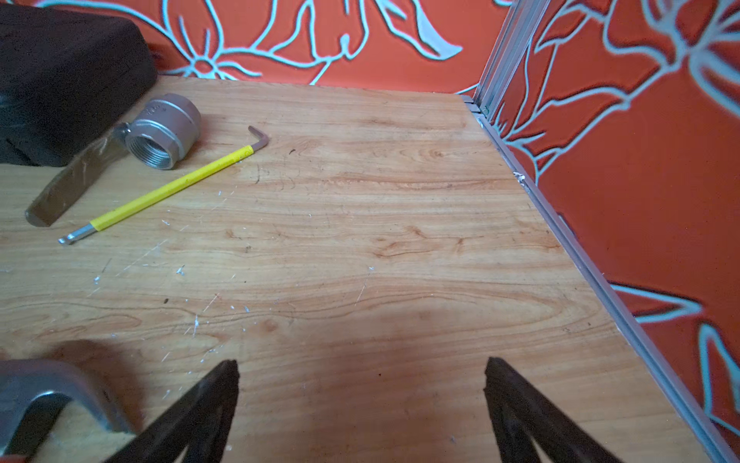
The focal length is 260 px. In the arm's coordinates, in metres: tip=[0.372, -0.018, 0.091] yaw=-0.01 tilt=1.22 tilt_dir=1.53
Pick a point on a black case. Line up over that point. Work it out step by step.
Black case: pixel (78, 70)
Where the gripper would land: (352, 414)
Gap right in the image ~ -0.265 m
Gap up in the image ~ 0.232 m
Image right, in the arm's axes = (cos(yaw), sin(yaw)) = (cos(-0.01), sin(-0.01)) = (1.000, -0.010)
Image up, in the arm's axes = (-sin(yaw), cos(yaw)) = (0.010, 1.000)
Move = gap right * image right + gap up * image up = -0.265 * (1.000, -0.010) + 0.232 * (0.010, 1.000) = (-0.263, 0.235) m
Goal = tip + move = (0.372, -0.018) + (-0.263, 0.235) = (0.109, 0.217) m
Length of the move = sqrt((-0.263)**2 + 0.235**2) = 0.353 m
Lined up already (within 0.02 m)? 0.353 >= 0.02, so no
